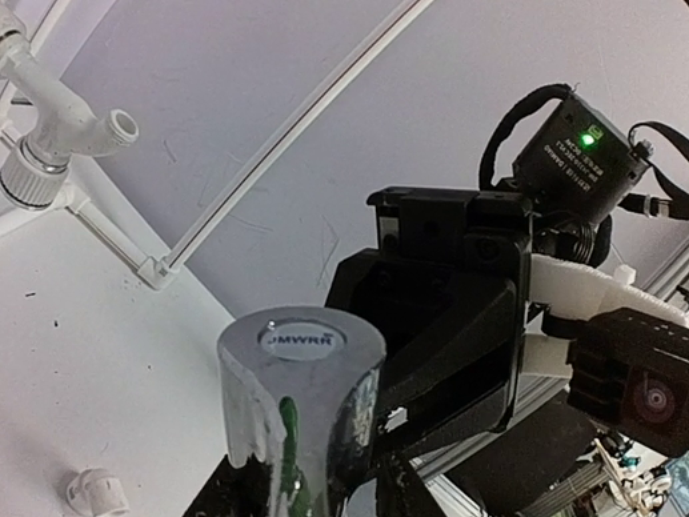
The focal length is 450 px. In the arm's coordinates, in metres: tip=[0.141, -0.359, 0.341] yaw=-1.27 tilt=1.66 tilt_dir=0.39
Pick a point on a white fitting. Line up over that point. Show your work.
White fitting: at (95, 492)
Going straight down, the gripper lands: below the image
Gap right in the image: about 0.014 m
Gap up in the image: about 0.145 m
Image right, in the arm's axes = (cos(yaw), sin(yaw)) = (cos(-1.27), sin(-1.27)) = (0.296, -0.955)
Image up, in the arm's axes = (-sin(yaw), cos(yaw)) = (0.955, 0.296)
Move = gap right * image right + gap up * image up = 0.014 * (0.296, -0.955) + 0.145 * (0.955, 0.296) = (0.143, 0.030) m
Target = tip + move = (0.141, -0.359) + (0.143, 0.030) = (0.284, -0.329) m
Length of the move = sqrt(0.143^2 + 0.030^2) = 0.146 m
Already lined up (within 0.02 m)? 0.146 >= 0.02, so no
